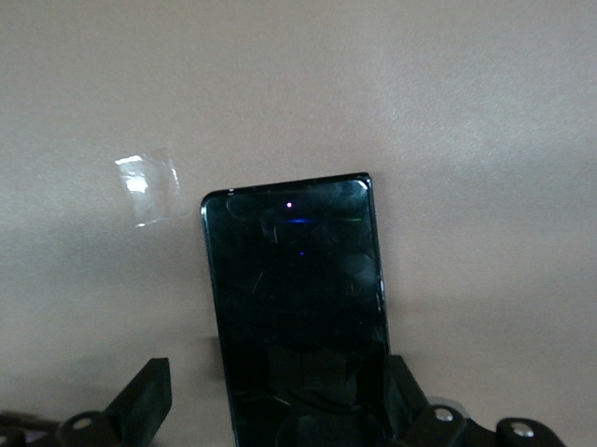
Input: i need the depth for the long flat black phone at 294,298
Use centimetres. Just the number.
Output: 14.7
Input: i need the depth for point 426,120
Use centimetres. Just the number.
Output: 15.3
Input: Give me the range from the camera to point 90,118. Use centimetres. Just the number.
Output: 15.2
Input: How long would a straight line from point 90,118 to the long flat black phone at 294,298 be? Use centimetres. Just the number.
Output: 11.5
Input: From the camera, how far is point 158,224? Use centimetres. Just the number.
Output: 15.7
Input: Estimate the distance between the camera and point 211,358. Use centimetres. Just the number.
Output: 16.2
Input: Camera distance of point 156,55? Use centimetres. Just the number.
Output: 15.0
